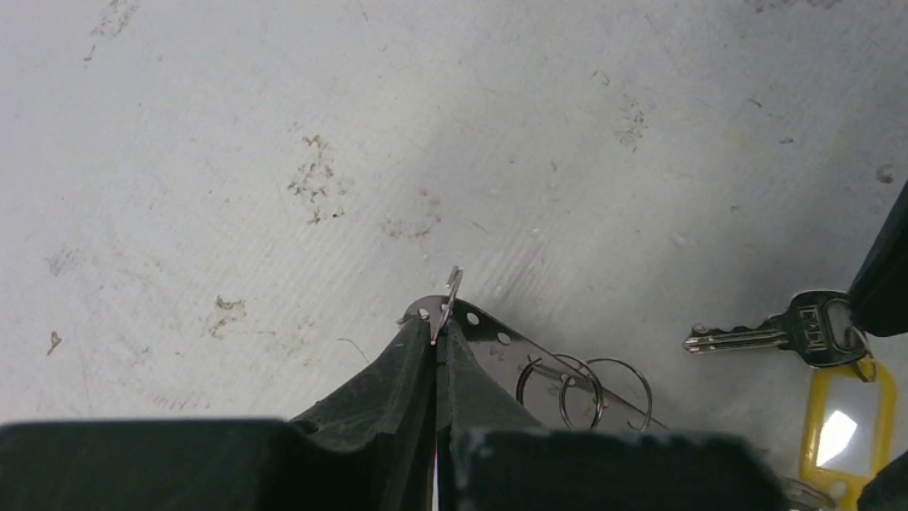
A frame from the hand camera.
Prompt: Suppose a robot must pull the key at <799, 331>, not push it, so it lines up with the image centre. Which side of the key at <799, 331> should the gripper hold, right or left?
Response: Left.

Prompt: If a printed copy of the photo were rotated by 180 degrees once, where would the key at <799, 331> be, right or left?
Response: Left.

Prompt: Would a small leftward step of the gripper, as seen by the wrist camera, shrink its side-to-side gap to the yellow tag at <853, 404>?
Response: No.

